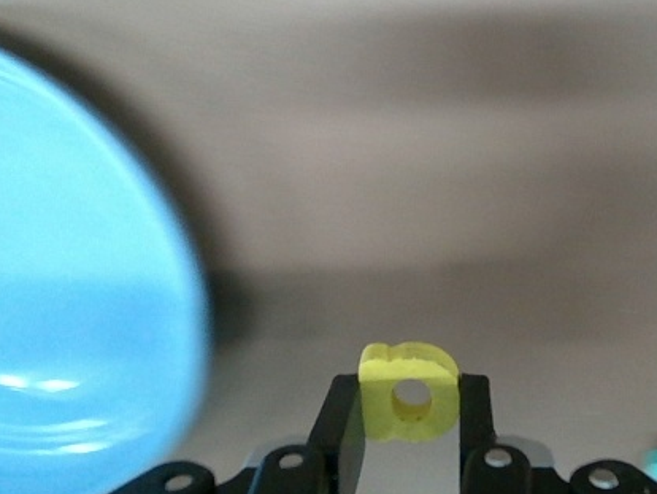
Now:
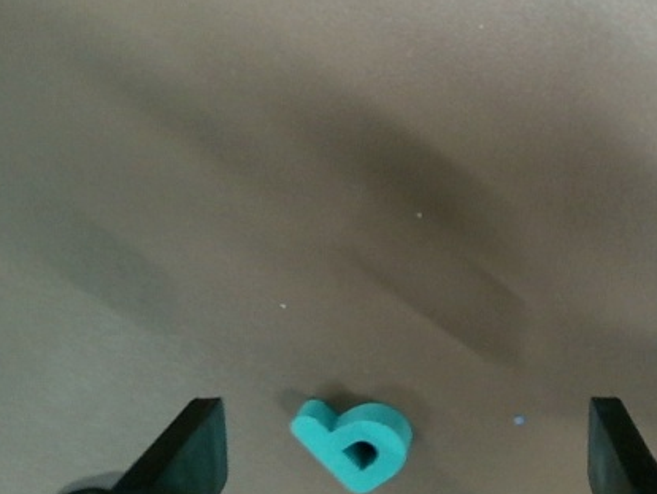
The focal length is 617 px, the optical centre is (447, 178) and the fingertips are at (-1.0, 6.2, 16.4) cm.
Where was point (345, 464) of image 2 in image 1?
out of view
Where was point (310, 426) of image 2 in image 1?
[656, 467]
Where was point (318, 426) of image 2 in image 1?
out of view
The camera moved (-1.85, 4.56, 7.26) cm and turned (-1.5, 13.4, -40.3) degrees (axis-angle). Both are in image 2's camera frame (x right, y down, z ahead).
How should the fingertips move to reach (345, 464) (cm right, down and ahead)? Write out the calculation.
Match in image 1: out of view, so can't triangulate
Depth ≈ 18.0 cm
Right of the camera = (x − centre x) × depth / focal length = (345 − 447) × 18.0 / 617 = -3.0 cm
Down from the camera = (y − centre y) × depth / focal length = (464 − 178) × 18.0 / 617 = 8.3 cm
Offset = (right, down, depth) − fingertips = (-3.0, 8.3, 18.0) − (-1.0, 6.2, 16.4) = (-2.0, 2.1, 1.6) cm
Between the fingers? no
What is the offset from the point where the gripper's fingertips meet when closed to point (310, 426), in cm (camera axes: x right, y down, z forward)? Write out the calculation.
Match in image 1: (656, 467)
Lens distortion: too large to triangulate
Depth ≈ 17.7 cm
Right of the camera = (x − centre x) × depth / focal length = (310 − 447) × 17.7 / 617 = -3.9 cm
Down from the camera = (y − centre y) × depth / focal length = (426 − 178) × 17.7 / 617 = 7.1 cm
Offset = (right, down, depth) − fingertips = (-3.9, 7.1, 17.7) − (-1.0, 6.2, 16.4) = (-2.9, 0.9, 1.3) cm
Between the fingers? maybe
